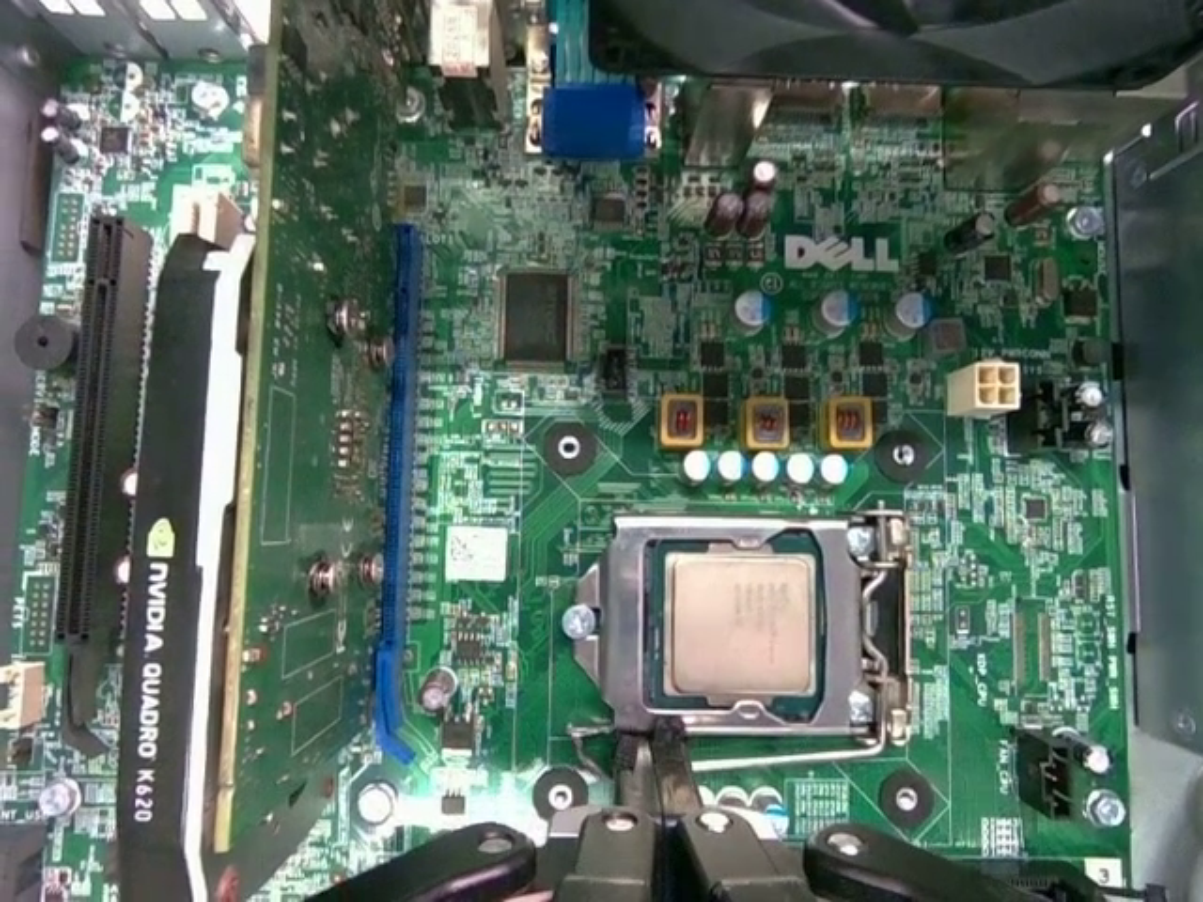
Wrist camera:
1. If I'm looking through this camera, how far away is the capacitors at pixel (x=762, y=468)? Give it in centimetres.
Around 15.9 centimetres
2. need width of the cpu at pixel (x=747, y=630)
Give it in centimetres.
Around 3.2 centimetres
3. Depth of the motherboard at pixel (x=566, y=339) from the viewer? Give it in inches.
Around 6.6 inches
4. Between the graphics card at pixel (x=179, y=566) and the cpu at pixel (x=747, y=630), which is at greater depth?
The cpu
